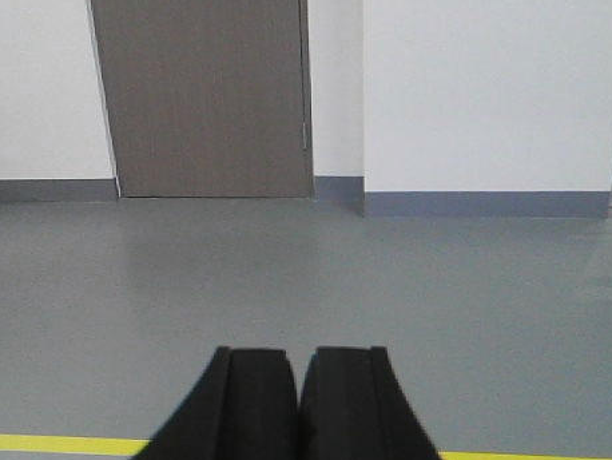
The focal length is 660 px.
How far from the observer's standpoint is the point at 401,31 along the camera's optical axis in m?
2.46

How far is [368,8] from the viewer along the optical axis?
8.012 ft

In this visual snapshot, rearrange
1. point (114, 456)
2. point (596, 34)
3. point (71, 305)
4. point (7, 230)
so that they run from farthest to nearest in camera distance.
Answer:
point (7, 230) > point (596, 34) > point (71, 305) > point (114, 456)

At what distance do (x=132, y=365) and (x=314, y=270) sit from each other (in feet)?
2.41

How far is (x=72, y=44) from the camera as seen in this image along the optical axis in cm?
283.7

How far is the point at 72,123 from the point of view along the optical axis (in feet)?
9.75

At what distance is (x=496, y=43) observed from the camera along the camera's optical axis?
2442mm

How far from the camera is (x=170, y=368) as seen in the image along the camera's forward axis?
1.77 m

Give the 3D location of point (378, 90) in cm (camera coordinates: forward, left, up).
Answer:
(254.8, -28.0, 54.0)

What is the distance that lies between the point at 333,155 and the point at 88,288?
3.942 feet

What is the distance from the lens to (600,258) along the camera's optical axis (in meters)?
2.27

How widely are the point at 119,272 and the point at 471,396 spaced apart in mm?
1327

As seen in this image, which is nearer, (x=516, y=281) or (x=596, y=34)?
(x=516, y=281)

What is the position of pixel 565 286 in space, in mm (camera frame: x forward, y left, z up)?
(2088, -814, -178)

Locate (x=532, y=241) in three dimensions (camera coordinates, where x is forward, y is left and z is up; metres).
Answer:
(2.428, -0.827, -0.041)

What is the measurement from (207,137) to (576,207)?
157.3 cm

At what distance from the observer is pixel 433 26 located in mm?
2442

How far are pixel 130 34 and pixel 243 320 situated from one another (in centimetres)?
147.5

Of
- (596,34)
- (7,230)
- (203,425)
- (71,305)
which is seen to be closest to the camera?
(203,425)

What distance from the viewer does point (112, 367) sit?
1790mm

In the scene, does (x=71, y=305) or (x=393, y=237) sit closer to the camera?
(x=71, y=305)

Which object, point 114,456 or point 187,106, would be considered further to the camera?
point 187,106

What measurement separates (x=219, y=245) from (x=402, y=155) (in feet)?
2.64
